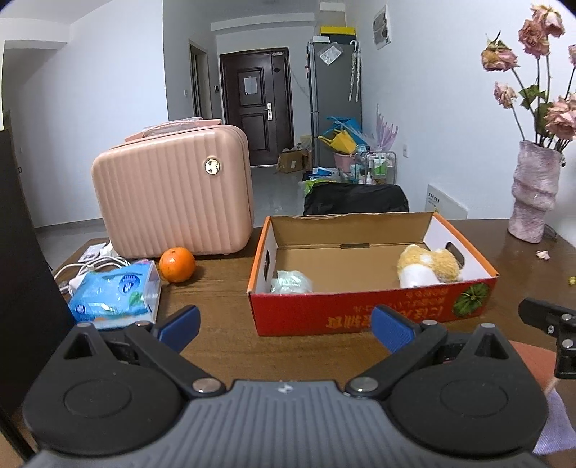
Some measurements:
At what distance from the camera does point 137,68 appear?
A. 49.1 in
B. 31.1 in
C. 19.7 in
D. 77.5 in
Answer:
D. 77.5 in
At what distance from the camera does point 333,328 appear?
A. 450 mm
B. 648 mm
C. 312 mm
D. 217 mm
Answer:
C. 312 mm
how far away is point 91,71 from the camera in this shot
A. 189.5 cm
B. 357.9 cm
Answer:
A. 189.5 cm
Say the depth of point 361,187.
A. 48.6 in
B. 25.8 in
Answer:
A. 48.6 in
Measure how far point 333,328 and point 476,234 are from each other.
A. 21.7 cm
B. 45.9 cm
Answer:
B. 45.9 cm
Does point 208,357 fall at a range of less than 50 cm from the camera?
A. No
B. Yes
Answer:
B. Yes
